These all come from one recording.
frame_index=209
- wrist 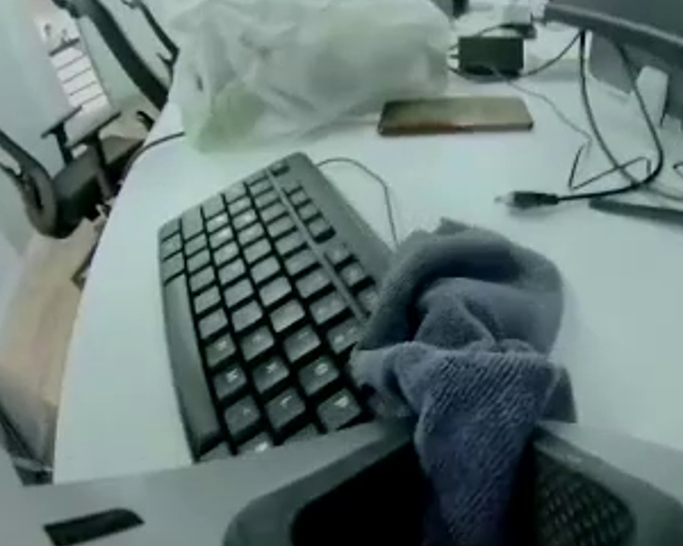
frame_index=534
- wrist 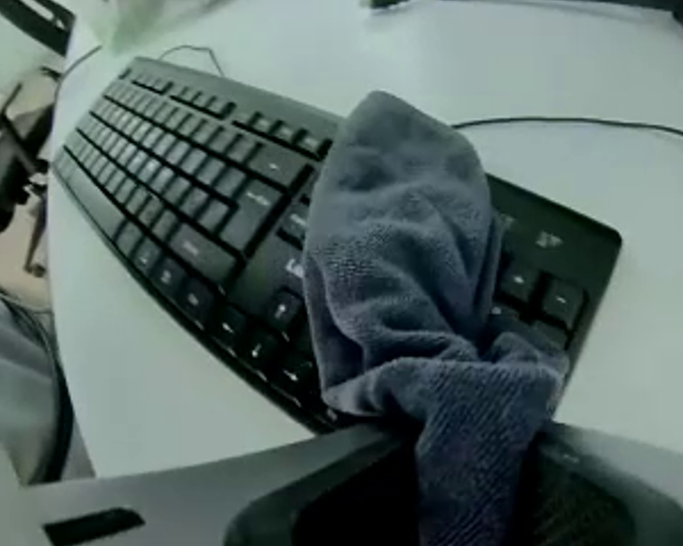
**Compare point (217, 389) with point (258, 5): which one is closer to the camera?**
point (217, 389)

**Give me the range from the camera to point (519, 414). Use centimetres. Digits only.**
7.8

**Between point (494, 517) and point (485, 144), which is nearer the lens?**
point (494, 517)

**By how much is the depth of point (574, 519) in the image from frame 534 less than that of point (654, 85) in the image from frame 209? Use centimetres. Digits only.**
16.1

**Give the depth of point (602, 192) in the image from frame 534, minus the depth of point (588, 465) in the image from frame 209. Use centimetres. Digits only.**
7.7

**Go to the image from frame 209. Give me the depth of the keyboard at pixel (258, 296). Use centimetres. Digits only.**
21.6

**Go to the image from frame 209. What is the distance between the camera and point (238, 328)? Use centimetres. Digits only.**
20.1

